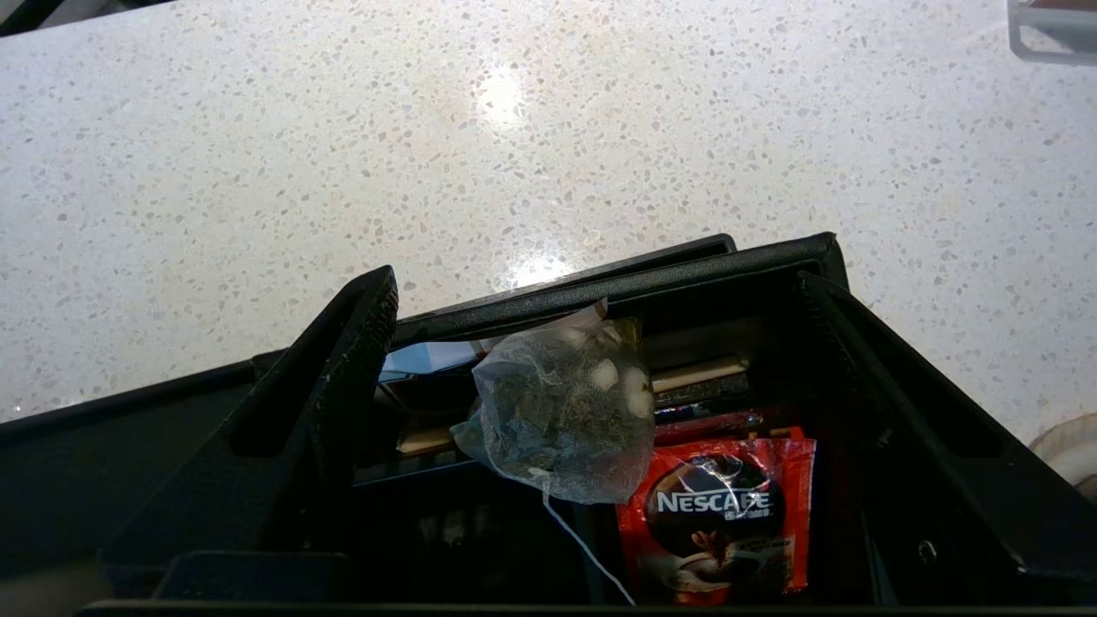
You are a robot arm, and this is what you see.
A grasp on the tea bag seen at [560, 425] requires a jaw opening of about 4.7 cm.
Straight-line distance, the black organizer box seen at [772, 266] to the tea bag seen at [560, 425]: 7.0 cm.
